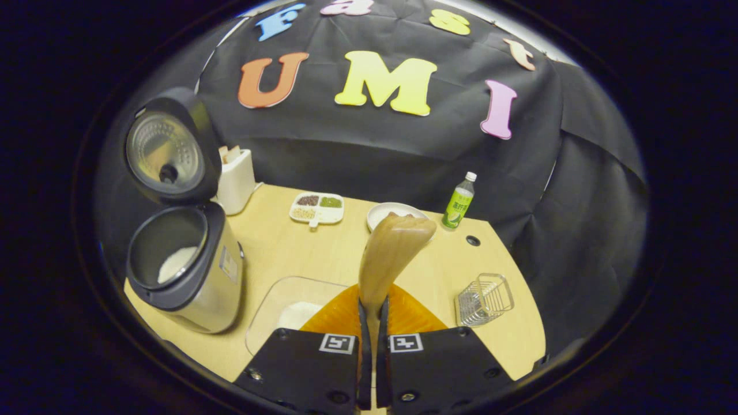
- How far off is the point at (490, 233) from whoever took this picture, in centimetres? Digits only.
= 58.2
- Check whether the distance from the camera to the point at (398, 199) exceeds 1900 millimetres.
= No
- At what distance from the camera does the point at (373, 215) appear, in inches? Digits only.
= 21.9
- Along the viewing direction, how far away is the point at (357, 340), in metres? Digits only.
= 0.063
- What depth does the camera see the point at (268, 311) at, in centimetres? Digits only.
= 23.8
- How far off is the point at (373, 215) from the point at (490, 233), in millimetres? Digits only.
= 451
